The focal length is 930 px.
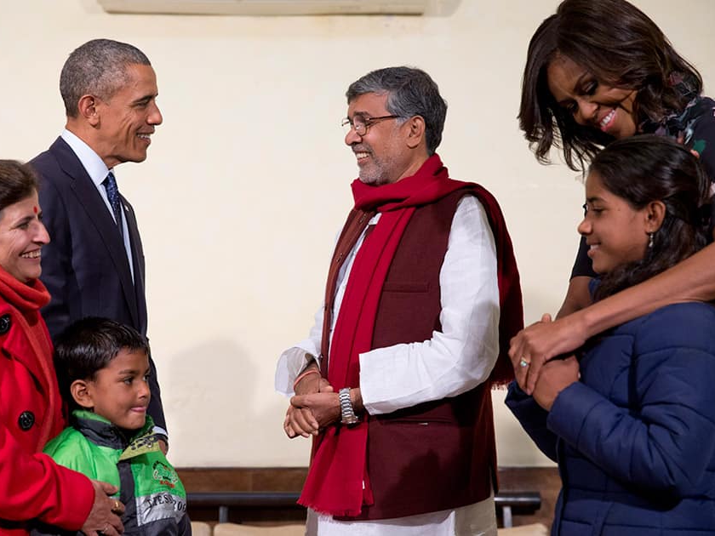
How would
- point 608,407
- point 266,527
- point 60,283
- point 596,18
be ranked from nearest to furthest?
point 608,407 → point 596,18 → point 60,283 → point 266,527

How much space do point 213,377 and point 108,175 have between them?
1489mm

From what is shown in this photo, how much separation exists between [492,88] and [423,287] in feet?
5.83

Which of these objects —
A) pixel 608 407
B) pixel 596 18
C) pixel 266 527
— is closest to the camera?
pixel 608 407

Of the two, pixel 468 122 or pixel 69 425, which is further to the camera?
pixel 468 122

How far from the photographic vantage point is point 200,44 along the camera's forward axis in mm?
3866

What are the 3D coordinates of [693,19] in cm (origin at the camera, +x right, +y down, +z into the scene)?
(141, -104, 394)

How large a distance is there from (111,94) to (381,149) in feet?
2.47

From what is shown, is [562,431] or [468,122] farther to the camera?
[468,122]

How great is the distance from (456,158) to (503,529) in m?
1.50

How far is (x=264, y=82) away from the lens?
387 centimetres

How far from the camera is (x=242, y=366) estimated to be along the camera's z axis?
12.5 ft

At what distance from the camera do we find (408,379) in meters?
2.24

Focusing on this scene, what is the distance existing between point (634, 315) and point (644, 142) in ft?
1.03

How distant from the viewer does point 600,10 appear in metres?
1.88

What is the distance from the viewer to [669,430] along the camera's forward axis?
1.45 m

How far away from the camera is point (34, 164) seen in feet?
7.72

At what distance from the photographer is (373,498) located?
2.25m

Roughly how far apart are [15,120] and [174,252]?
866mm

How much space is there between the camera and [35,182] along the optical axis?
2.01 meters

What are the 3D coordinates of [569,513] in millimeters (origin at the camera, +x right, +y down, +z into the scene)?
(360, 418, 1598)

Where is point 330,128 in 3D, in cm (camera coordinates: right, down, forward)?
(-11, -58, 388)

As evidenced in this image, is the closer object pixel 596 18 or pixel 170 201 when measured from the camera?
pixel 596 18
